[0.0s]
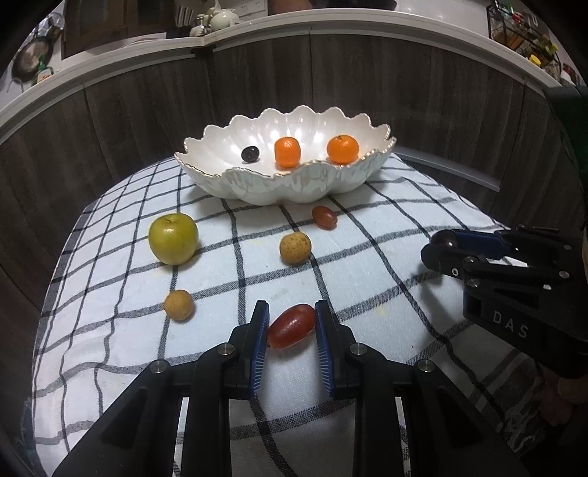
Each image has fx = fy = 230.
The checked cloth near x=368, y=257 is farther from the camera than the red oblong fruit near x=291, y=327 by 76 mm.
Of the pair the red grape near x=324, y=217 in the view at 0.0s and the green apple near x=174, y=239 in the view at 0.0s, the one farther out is the red grape.
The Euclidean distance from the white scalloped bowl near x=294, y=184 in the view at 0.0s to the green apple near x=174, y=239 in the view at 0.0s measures 112 mm.
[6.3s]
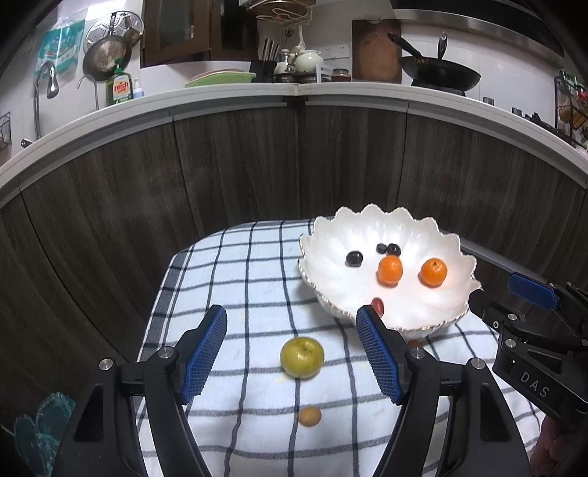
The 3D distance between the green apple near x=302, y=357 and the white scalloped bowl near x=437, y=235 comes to 321 mm.
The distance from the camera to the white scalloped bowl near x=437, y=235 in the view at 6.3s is 349 mm.
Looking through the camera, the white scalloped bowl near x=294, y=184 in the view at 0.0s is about 186 mm away.
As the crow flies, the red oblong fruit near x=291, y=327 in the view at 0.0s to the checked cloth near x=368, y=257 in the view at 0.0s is 106 mm.
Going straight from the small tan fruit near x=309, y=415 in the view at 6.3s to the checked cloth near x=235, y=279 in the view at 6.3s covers 247 mm.
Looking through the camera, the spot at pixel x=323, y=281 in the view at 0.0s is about 171 mm away.
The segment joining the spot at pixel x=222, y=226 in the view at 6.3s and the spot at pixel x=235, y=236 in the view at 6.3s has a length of 203 mm.
